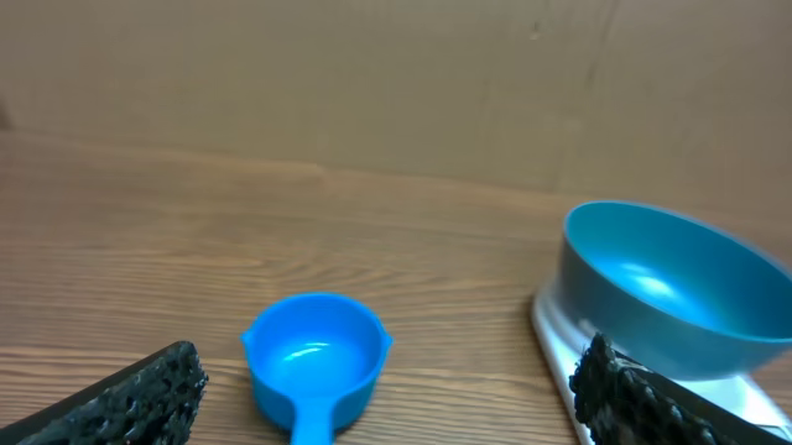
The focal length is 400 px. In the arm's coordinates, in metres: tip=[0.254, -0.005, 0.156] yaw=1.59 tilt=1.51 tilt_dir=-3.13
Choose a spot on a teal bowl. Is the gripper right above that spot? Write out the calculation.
Teal bowl: pixel (677, 289)
Where the gripper would land: below the image
Offset right in the image ≈ 0.274 m
Offset up in the image ≈ 0.216 m
Image right, in the arm's axes = (cos(yaw), sin(yaw)) = (cos(1.59), sin(1.59)) = (-0.019, 1.000)
Image up, in the arm's axes = (-sin(yaw), cos(yaw)) = (-1.000, -0.019)
Move = offset right · image right + offset up · image up = 0.274 · (-0.019, 1.000) + 0.216 · (-1.000, -0.019) = (-0.221, 0.270) m
Goal = tip + move = (0.254, -0.005) + (-0.221, 0.270) = (0.033, 0.265) m
Distance to move = √((-0.221)² + 0.270²) = 0.349 m
Lined up (within 0.02 m)? 0.349 ≥ 0.02, so no
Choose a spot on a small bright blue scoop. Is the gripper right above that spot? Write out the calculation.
Small bright blue scoop: pixel (317, 341)
Where the gripper would land: below the image
Offset right in the image ≈ -0.034 m
Offset up in the image ≈ 0.149 m
Image right, in the arm's axes = (cos(yaw), sin(yaw)) = (cos(1.59), sin(1.59)) = (-0.019, 1.000)
Image up, in the arm's axes = (-sin(yaw), cos(yaw)) = (-1.000, -0.019)
Move = offset right · image right + offset up · image up = -0.034 · (-0.019, 1.000) + 0.149 · (-1.000, -0.019) = (-0.148, -0.037) m
Goal = tip + move = (0.254, -0.005) + (-0.148, -0.037) = (0.106, -0.042) m
Distance to move = √((-0.148)² + (-0.037)²) = 0.153 m
Lined up (within 0.02 m)? 0.153 ≥ 0.02, so no
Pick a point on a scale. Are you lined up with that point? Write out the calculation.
Scale: pixel (735, 393)
Where the gripper would land: below the image
Offset right in the image ≈ 0.277 m
Offset up in the image ≈ 0.128 m
Image right, in the arm's axes = (cos(yaw), sin(yaw)) = (cos(1.59), sin(1.59)) = (-0.019, 1.000)
Image up, in the arm's axes = (-sin(yaw), cos(yaw)) = (-1.000, -0.019)
Move = offset right · image right + offset up · image up = 0.277 · (-0.019, 1.000) + 0.128 · (-1.000, -0.019) = (-0.133, 0.275) m
Goal = tip + move = (0.254, -0.005) + (-0.133, 0.275) = (0.121, 0.270) m
Distance to move = √((-0.133)² + 0.275²) = 0.305 m
Lined up (within 0.02 m)? 0.305 ≥ 0.02, so no
